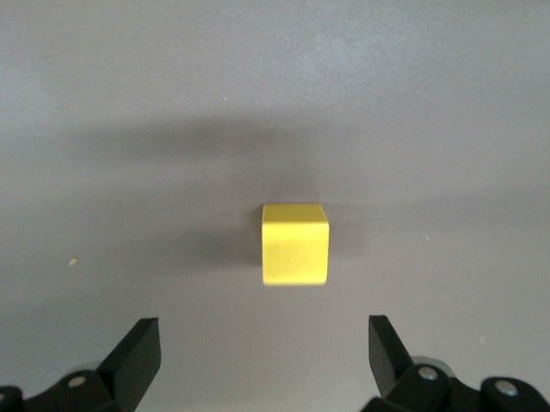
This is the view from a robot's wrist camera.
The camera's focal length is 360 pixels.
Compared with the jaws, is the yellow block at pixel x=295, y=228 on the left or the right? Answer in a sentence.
Relative to my fingers, the yellow block at pixel x=295, y=228 is on my right.
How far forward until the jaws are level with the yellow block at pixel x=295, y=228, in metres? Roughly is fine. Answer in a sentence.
The forward offset of the yellow block at pixel x=295, y=228 from the gripper's fingertips along the approach axis is 0.09 metres.
